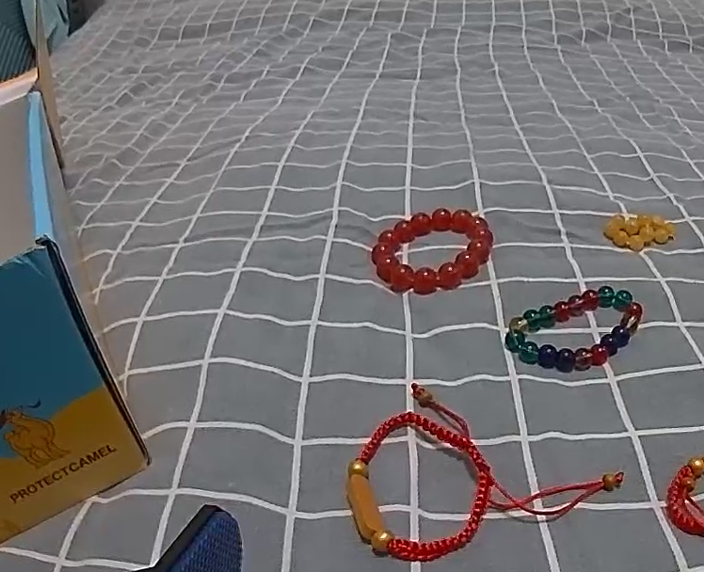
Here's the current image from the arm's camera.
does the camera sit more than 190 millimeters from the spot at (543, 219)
yes
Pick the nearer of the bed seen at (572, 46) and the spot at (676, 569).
The spot at (676, 569), by the look of it.
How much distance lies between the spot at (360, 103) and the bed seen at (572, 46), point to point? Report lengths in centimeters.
The distance is about 41.2 centimeters.
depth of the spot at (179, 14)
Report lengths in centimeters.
Maybe 99.7 centimeters.
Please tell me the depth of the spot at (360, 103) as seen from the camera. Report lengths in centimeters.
I'd estimate 58.2 centimeters.
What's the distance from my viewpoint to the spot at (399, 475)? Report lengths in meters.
0.219 meters or so.
